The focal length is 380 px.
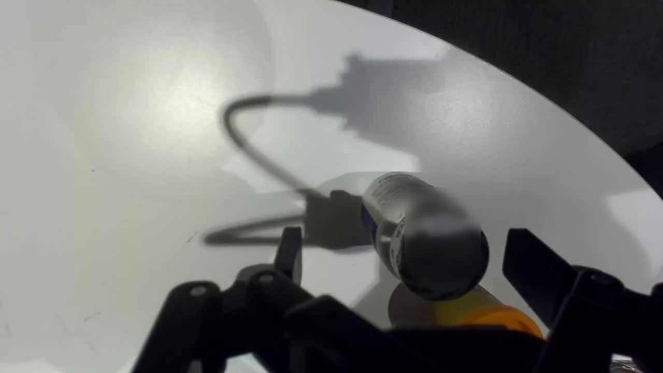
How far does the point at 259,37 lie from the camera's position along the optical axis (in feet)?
0.69

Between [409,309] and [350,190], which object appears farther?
[409,309]

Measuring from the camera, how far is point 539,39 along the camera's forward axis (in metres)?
1.01

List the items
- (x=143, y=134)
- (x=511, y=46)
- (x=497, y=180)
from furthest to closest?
1. (x=511, y=46)
2. (x=497, y=180)
3. (x=143, y=134)

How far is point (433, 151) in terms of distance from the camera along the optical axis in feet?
0.76

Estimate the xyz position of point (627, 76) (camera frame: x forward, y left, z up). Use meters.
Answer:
(1.042, -0.806, 0.307)

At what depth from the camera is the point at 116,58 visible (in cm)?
20.8

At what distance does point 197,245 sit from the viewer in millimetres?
235

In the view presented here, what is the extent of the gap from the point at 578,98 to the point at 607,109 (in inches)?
3.63

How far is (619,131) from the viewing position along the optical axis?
1.08 meters

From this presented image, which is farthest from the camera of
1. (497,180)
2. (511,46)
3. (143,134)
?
(511,46)

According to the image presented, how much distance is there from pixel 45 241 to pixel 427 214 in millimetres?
224

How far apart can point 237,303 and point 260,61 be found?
148 mm

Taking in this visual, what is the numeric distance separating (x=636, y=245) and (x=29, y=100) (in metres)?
0.39

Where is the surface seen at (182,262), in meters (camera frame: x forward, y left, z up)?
(0.237, 0.094, -0.046)

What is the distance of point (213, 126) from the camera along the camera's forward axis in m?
0.22

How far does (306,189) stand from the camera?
0.23m

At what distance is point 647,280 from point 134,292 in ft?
1.13

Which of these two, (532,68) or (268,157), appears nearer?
(268,157)

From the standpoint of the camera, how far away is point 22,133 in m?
0.21

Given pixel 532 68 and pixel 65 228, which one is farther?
pixel 532 68

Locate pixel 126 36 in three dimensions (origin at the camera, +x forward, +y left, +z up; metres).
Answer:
(0.206, 0.112, 0.082)

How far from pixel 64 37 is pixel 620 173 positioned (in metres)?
0.34
